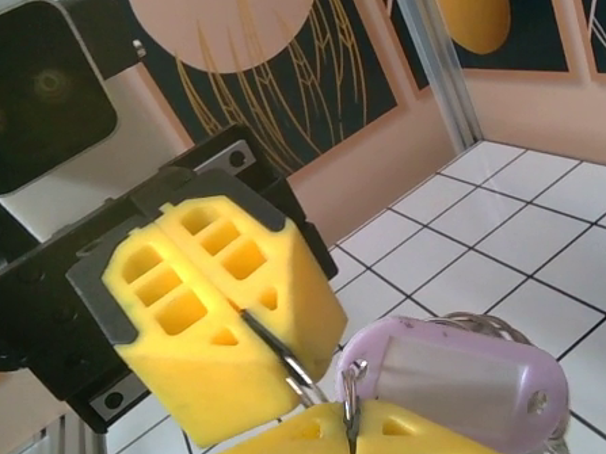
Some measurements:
What is the distance between the camera and the surface at x=425, y=27 in centimeters?
Answer:
81.4 cm
Judging from the image, how far is the surface at x=202, y=16 from the surface at x=296, y=317 in centimeters?
Answer:
68.5 cm
What is the distance between the camera and the surface at x=202, y=16 in centimeters?
Answer:
72.0 cm
Estimate depth: the surface at x=80, y=446. Report lengths in centimeters.
Answer:
70.0 cm
Between the surface at x=69, y=98 and the surface at x=574, y=273, which is further from where the shot was taken?
Answer:
the surface at x=574, y=273
